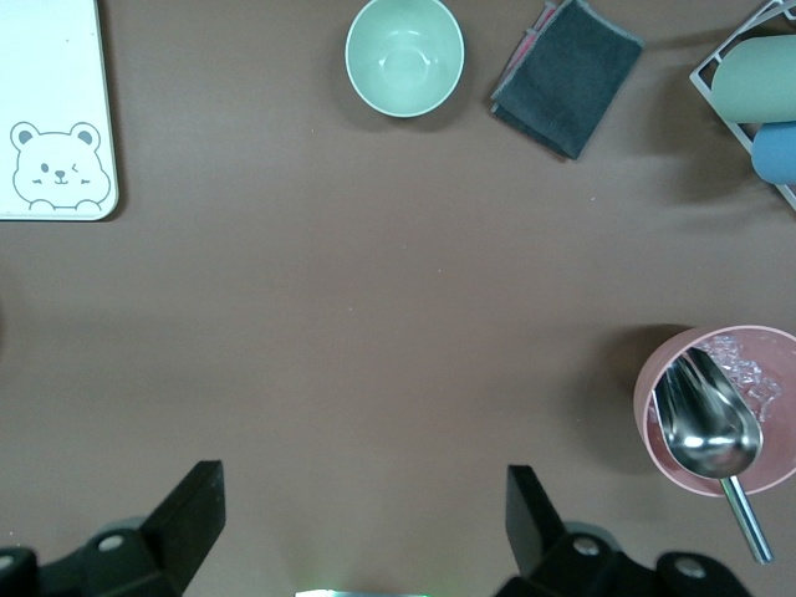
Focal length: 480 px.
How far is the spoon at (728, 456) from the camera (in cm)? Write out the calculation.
Actual size: about 7.9 cm
Endpoints: (701, 476), (761, 432)
Size in the image = sqrt((761 - 701)^2 + (476 - 432)^2) = 74 px
Depth = focal length * actual size / size in the image = 480 * 7.9 / 74 = 51.2 cm
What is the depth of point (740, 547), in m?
0.64
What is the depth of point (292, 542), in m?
0.65
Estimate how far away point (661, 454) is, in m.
0.54
